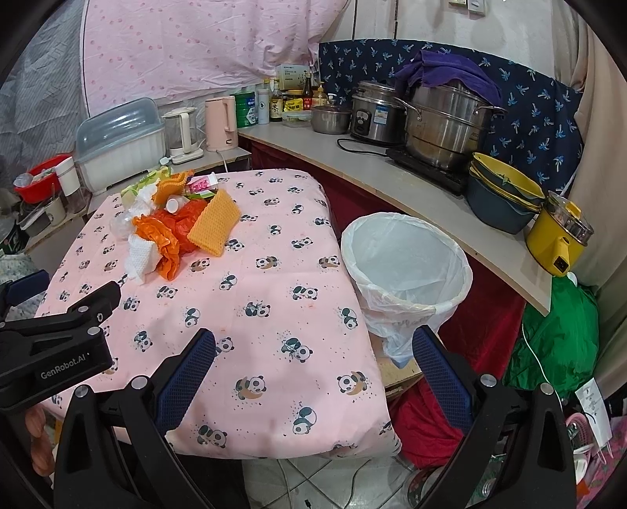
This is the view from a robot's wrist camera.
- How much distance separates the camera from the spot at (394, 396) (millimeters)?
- approximately 725 mm
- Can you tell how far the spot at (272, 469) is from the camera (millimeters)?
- approximately 686 mm
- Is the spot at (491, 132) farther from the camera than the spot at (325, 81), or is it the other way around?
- the spot at (325, 81)
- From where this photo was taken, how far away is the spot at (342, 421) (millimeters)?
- approximately 226 mm
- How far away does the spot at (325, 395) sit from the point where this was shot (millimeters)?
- approximately 244 mm
